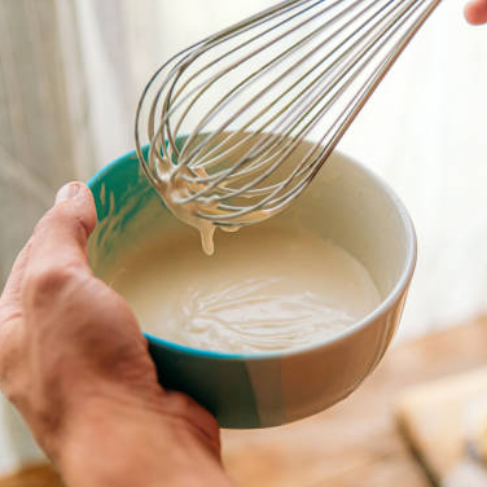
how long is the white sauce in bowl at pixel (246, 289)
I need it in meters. ~0.139m
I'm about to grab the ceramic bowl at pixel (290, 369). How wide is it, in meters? ~0.135m
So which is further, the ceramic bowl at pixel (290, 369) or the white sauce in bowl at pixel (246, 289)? the white sauce in bowl
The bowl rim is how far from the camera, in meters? ~0.468m
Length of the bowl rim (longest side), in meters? ~0.140m
